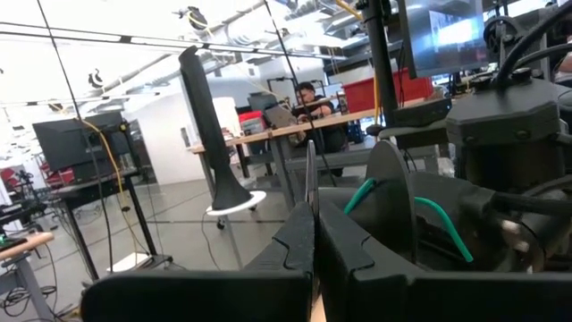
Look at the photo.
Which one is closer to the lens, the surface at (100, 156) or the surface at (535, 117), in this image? Closer: the surface at (535, 117)
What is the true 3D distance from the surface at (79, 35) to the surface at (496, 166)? Around 12.1 feet.
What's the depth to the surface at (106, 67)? The surface at (106, 67) sits about 16.0 feet away.
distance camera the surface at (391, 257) 0.2 feet, roughly.
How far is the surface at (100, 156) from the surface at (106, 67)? Roughly 11.7 feet.
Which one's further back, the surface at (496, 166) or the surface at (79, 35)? That would be the surface at (79, 35).
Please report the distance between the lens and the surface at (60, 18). The camera is 10.4 feet from the surface at (60, 18).
